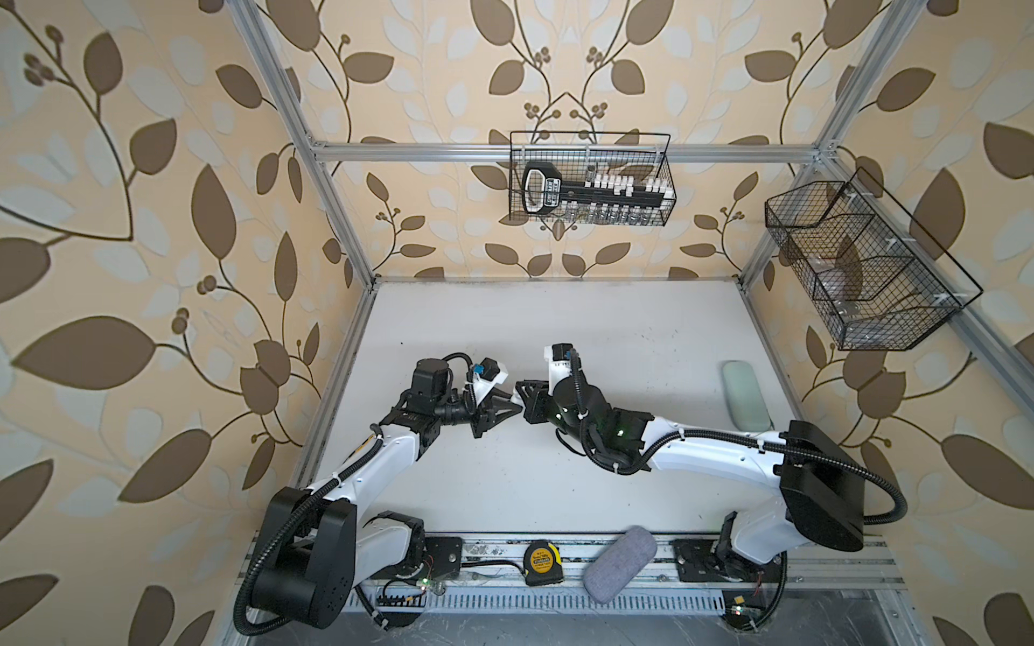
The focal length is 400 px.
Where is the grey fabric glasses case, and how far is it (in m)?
(617, 568), 0.709 m
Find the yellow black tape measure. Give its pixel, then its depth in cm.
(542, 561), 72.4 cm
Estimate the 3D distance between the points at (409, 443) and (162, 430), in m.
0.363
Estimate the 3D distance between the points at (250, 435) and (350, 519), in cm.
50.0
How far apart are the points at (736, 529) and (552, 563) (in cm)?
32.3
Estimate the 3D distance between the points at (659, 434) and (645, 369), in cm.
49.0
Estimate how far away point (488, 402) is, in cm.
73.5
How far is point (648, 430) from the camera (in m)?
0.580
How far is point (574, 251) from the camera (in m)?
1.187
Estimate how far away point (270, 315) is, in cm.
79.9
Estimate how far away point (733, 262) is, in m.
1.208
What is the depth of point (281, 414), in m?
0.856
